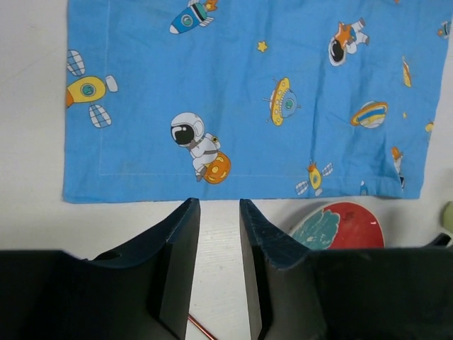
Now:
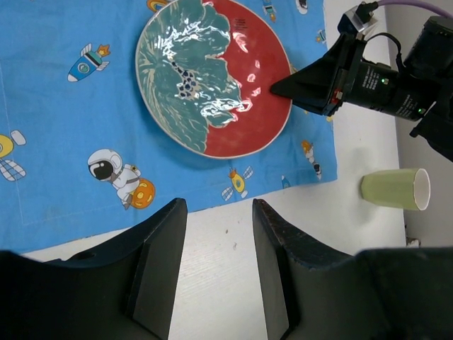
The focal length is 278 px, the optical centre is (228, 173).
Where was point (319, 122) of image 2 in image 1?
[416, 130]
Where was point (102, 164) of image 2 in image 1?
[185, 128]
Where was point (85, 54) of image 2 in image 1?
[192, 5]
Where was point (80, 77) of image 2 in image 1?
[181, 30]
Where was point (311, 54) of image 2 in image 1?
[427, 49]
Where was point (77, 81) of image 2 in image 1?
[178, 33]
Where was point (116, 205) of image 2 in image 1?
[189, 175]
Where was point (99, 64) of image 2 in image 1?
[203, 19]
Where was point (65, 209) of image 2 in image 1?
[140, 167]
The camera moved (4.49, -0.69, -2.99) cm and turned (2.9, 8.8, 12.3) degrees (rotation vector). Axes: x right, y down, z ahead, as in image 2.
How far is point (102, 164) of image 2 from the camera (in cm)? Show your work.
In image 1: (185, 128)
Lens distortion: small
With the camera's turn undone = (185, 128) rotated by (-2.9, -8.8, -12.3) degrees = (133, 156)
Disparity in x = 133 - 102 = 31 px
Pixels from centre = 133 - 228 = -95 px
Depth = (focal length · move right - pixels from centre · move ahead) / disparity = (278 · 4.49 - (-95) · (-2.99)) / 31 = (1248.22 - 284.05) / 31 = 964.17 / 31 = 31.1 cm
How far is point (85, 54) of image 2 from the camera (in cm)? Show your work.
In image 1: (192, 5)
Lens distortion: small
With the camera's turn undone = (192, 5) rotated by (-2.9, -8.8, -12.3) degrees = (115, 33)
Disparity in x = 115 - 85 = 30 px
Pixels from centre = 115 - 228 = -113 px
Depth = (focal length · move right - pixels from centre · move ahead) / disparity = (278 · 4.49 - (-113) · (-2.99)) / 30 = (1248.22 - 337.87) / 30 = 910.35 / 30 = 30.3 cm
